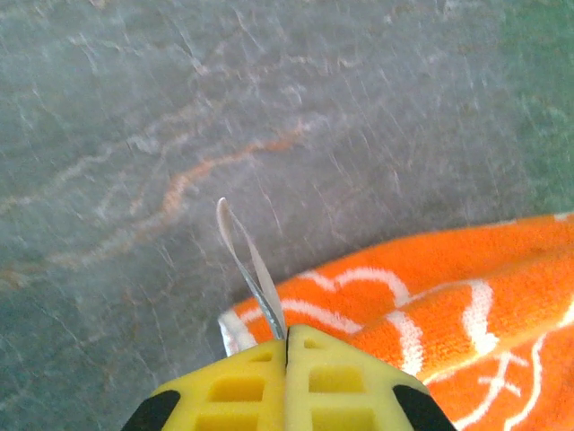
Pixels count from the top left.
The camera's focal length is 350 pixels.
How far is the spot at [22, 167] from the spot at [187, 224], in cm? 7.3 centimetres
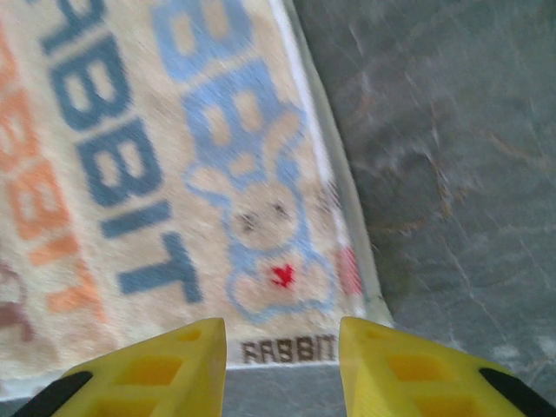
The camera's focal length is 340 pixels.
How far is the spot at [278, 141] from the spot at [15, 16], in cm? 14.9 centimetres
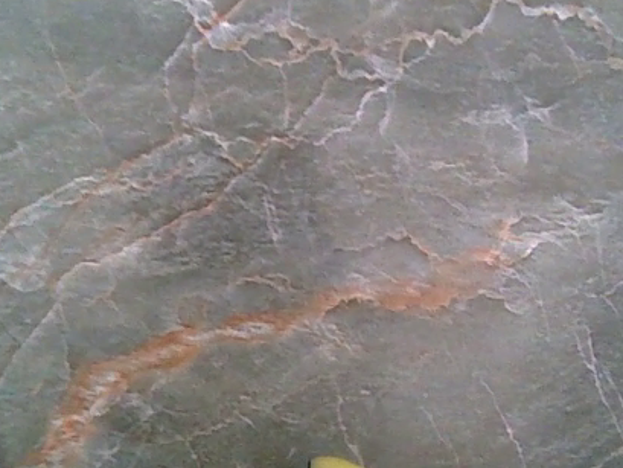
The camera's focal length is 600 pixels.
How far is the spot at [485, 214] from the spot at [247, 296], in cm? 4.2 centimetres
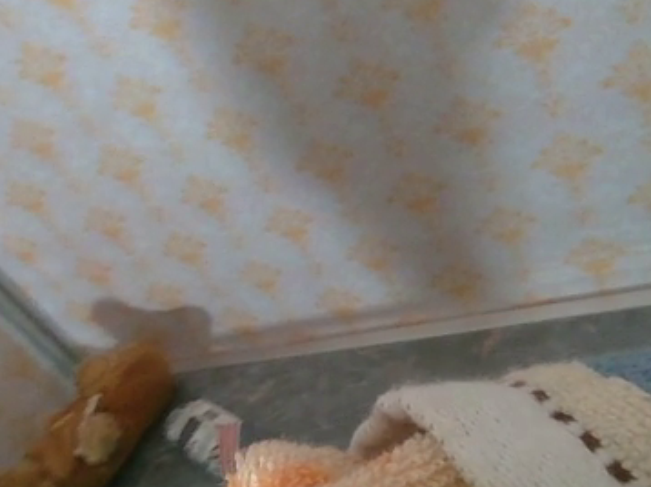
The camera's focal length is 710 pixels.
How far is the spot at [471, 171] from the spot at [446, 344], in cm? 19.5 centimetres
